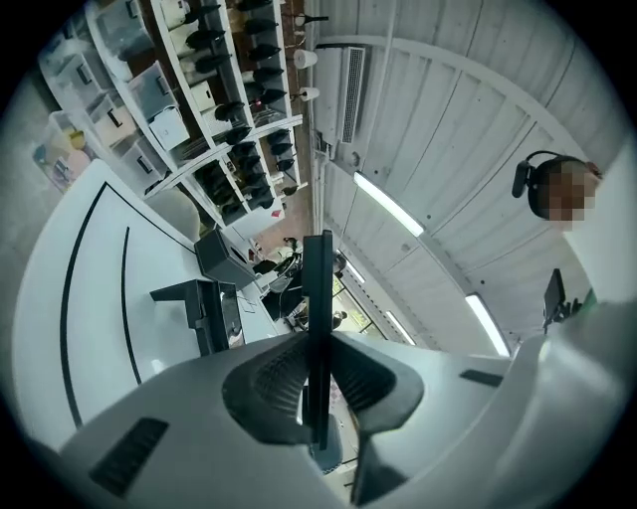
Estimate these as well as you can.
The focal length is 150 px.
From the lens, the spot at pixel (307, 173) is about 122 in away.
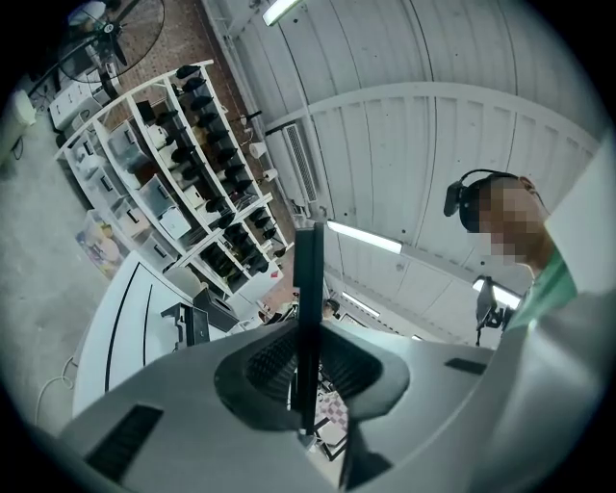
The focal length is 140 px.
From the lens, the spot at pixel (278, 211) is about 126 in away.
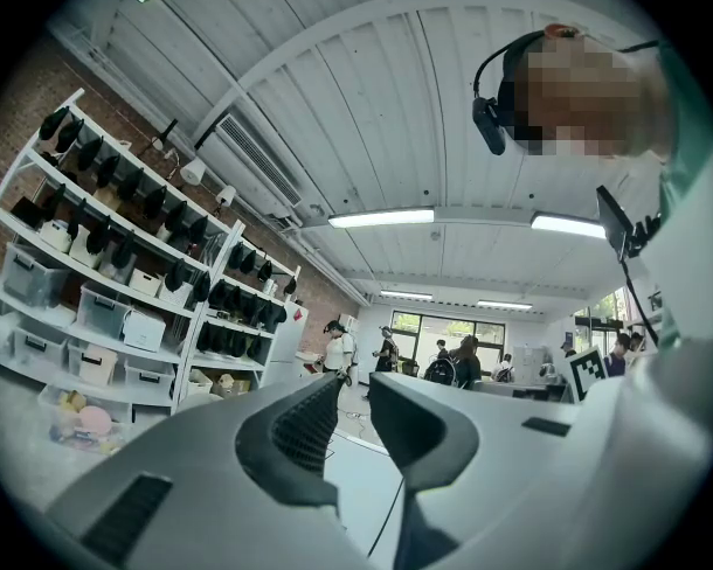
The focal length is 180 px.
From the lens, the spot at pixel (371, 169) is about 71 in away.
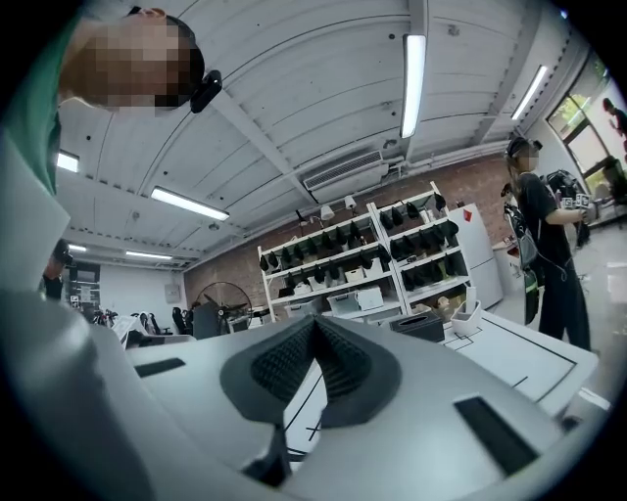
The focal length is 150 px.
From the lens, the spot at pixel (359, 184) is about 103 in away.
